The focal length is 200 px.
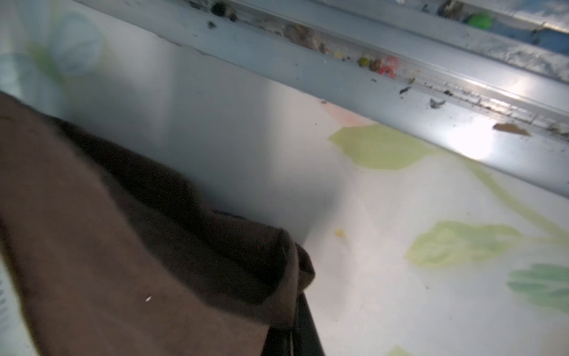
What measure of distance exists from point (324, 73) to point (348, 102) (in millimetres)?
19

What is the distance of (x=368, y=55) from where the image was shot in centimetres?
10.2

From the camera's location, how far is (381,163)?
0.091m

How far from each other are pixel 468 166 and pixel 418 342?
90 mm

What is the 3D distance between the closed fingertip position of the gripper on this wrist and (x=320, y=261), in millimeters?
27

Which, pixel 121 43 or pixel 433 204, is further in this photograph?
pixel 121 43

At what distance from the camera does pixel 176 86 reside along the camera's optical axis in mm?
108

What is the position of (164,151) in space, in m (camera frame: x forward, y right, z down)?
(0.119, -0.074, -0.018)

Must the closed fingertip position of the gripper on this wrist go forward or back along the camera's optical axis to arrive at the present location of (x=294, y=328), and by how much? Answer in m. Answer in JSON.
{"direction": "back", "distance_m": 0.024}

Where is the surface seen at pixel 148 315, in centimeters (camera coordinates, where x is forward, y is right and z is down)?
(11.9, -8.3, 7.4)

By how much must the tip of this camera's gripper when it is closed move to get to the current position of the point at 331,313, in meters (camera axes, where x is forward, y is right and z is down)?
(0.022, 0.026, 0.020)

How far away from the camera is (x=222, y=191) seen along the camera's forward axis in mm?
115

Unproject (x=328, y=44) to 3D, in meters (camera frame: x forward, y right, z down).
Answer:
(0.106, 0.022, -0.069)

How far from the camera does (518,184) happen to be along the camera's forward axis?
0.080m

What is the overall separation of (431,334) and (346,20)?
159 mm

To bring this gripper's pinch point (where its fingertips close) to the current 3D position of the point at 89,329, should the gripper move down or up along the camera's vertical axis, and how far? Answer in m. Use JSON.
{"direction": "down", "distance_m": 0.043}

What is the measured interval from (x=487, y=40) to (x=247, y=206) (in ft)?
0.491

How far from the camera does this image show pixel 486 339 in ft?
0.318

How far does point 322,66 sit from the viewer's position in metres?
0.103

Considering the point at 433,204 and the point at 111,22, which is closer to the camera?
the point at 433,204

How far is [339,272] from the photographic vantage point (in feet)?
0.356

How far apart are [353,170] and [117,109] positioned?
0.142 meters

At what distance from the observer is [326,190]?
0.100 m

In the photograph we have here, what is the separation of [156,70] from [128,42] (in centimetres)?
2.1

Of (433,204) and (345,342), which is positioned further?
(345,342)
